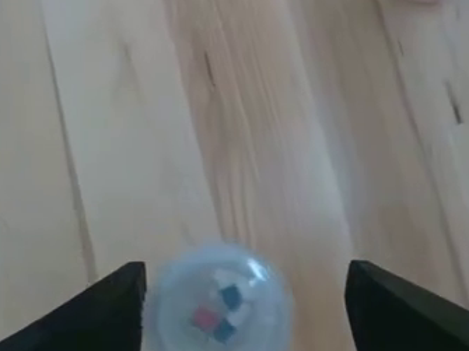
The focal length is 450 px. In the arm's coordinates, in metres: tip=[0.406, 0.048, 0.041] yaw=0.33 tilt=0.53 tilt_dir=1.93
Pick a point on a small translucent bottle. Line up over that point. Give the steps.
Small translucent bottle: pixel (217, 305)
Where the gripper would land: (240, 281)
Error right in the image ≈ -0.008 m
Error up in the image ≈ -0.008 m
Image right, in the arm's axes = (cos(yaw), sin(yaw)) = (cos(0.33), sin(0.33)) = (0.946, 0.324)
Image up, in the arm's axes = (-sin(yaw), cos(yaw)) = (-0.324, 0.946)
Move = error right × image right + error up × image up = -0.008 × (0.946, 0.324) + (-0.008) × (-0.324, 0.946) = (-0.005, -0.010) m
Target = tip + move = (0.406, 0.048) + (-0.005, -0.010) = (0.401, 0.038) m
Distance to move = √((-0.005)² + (-0.010)²) = 0.011 m
Lined up before the move (within 0.02 m)? 0.011 < 0.02, so yes
